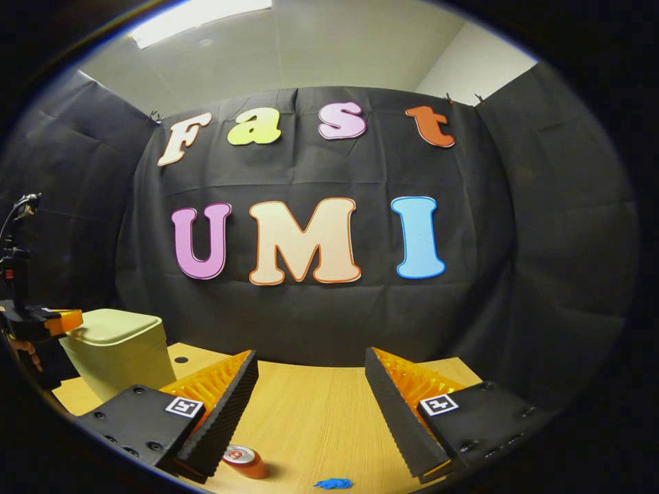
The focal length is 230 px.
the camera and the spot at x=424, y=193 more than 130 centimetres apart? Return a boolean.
false
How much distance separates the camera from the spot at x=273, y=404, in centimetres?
Its depth is about 41.3 centimetres.
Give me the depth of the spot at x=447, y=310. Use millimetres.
I'd estimate 660 millimetres.
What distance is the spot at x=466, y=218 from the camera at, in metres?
Somewhere near 0.691 metres.
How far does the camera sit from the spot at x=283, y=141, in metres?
Somewhere near 0.785 metres.
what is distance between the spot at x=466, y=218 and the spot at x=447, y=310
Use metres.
0.382 metres
